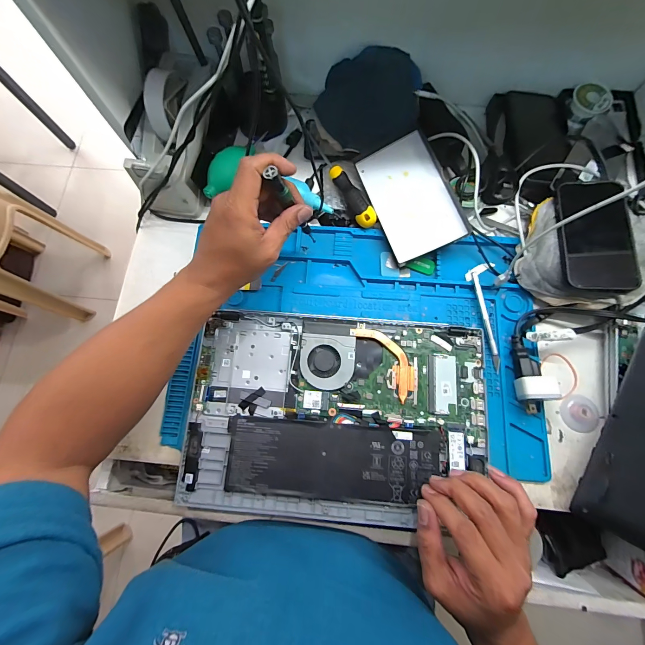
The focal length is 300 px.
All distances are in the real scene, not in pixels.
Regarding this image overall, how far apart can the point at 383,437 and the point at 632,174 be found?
526 millimetres

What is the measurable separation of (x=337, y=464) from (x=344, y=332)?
158 mm

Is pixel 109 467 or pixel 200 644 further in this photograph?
pixel 109 467

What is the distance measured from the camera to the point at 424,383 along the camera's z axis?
1.240ft

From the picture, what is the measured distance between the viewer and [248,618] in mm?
232

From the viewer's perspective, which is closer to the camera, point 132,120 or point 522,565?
point 522,565

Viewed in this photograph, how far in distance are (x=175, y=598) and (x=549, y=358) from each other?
0.48 m

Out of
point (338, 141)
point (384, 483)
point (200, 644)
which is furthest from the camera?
point (338, 141)

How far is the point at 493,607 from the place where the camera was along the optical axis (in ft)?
0.79

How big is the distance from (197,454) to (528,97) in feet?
2.30

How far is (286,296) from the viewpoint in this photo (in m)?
0.42

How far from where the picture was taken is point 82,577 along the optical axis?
232 millimetres

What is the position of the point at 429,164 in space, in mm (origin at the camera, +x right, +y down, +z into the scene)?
(149, -221, 423)

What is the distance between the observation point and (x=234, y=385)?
38.4 centimetres

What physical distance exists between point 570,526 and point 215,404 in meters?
0.48

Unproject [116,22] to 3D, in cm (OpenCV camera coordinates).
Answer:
(-24.3, -35.4, 35.8)

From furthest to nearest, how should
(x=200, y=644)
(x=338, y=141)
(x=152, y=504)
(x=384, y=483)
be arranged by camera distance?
1. (x=338, y=141)
2. (x=152, y=504)
3. (x=384, y=483)
4. (x=200, y=644)

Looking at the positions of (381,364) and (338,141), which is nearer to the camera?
(381,364)

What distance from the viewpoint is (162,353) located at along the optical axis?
0.32 meters

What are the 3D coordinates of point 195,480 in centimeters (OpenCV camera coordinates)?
(-14.9, 18.5, 35.6)

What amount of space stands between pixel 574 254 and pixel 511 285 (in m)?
0.07

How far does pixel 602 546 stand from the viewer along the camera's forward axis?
16.49 inches

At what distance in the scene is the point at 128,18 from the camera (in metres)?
0.37
